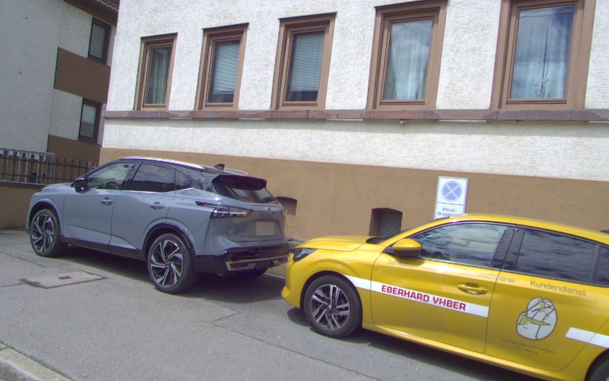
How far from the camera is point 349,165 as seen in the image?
710 cm

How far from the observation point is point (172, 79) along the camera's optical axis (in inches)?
363

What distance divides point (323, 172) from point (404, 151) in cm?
135

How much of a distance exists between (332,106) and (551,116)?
3.18 metres

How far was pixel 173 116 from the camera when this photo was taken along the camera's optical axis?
9.06 meters

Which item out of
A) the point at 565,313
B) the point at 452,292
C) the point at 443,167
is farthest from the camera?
the point at 443,167

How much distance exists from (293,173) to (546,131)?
378 centimetres

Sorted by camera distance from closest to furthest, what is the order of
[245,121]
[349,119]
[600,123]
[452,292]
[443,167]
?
[452,292] < [600,123] < [443,167] < [349,119] < [245,121]

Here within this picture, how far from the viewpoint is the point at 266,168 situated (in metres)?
7.86

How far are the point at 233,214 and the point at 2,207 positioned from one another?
6.11m

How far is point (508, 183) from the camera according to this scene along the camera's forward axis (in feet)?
19.6

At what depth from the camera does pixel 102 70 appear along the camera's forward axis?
16.4 m

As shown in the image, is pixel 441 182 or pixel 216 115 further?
pixel 216 115

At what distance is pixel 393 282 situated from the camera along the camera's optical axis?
4.17 metres

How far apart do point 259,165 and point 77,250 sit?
135 inches

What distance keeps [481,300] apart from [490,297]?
0.08 meters

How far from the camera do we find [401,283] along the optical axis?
4122 mm

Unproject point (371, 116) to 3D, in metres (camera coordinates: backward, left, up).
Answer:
(-6.94, -1.03, 1.10)

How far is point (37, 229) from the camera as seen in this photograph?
22.2 feet

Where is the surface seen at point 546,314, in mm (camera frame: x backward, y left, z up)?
(-3583, -1947, -958)

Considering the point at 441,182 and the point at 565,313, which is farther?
the point at 441,182

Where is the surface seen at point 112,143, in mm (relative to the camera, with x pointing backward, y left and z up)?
(-10044, 4363, 1026)
